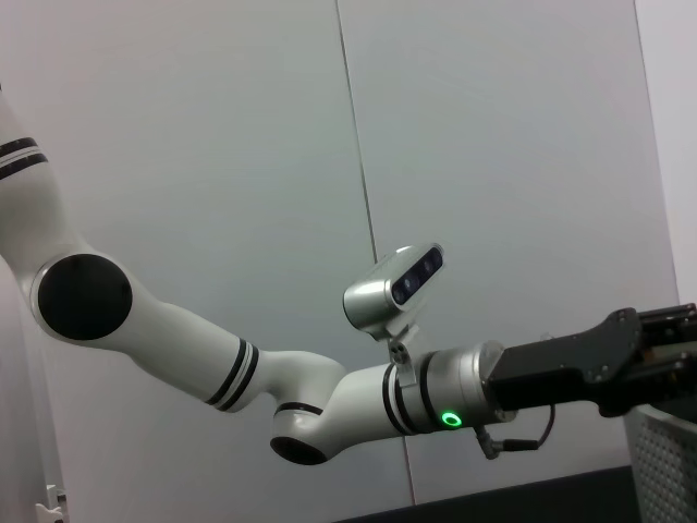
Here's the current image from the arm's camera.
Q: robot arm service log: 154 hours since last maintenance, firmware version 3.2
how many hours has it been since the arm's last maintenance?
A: 154 hours
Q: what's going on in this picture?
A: a white robot arm with a silver camera and a black gripper mounted on it reaches across in front of plain pale panels.
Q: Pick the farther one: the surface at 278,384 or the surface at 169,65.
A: The surface at 169,65 lies farther out.
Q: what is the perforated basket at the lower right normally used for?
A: it's normally used for holding or storing things.
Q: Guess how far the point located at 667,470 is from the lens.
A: Approximately 0.465 m.
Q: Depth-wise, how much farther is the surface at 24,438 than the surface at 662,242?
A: That's about 1.632 m.
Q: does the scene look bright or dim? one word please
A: dim
